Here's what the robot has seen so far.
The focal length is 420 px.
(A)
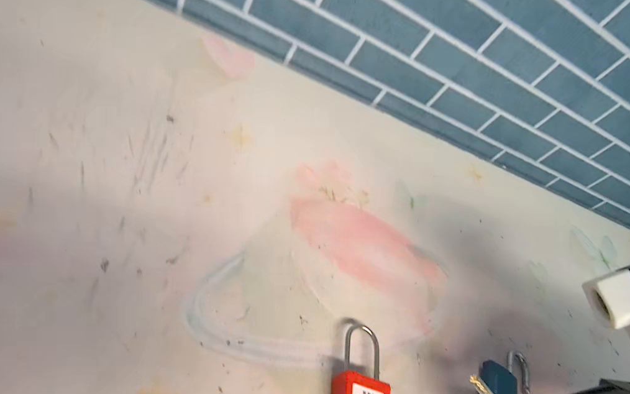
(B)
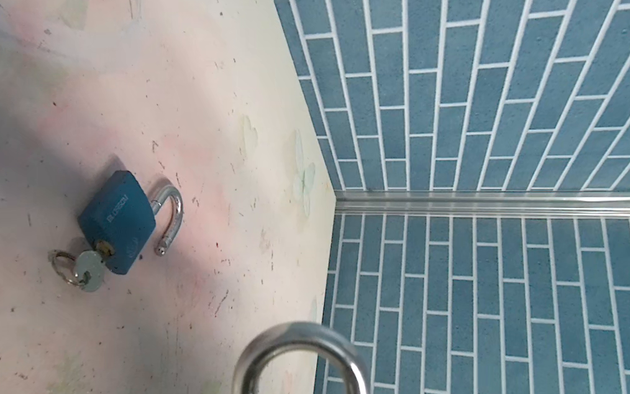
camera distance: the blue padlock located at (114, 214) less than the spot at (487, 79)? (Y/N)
Y
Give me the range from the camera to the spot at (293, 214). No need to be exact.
53 centimetres
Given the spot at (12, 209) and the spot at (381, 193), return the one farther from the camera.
The spot at (381, 193)
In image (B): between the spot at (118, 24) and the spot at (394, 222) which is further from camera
The spot at (394, 222)
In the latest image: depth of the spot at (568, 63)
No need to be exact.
53 centimetres
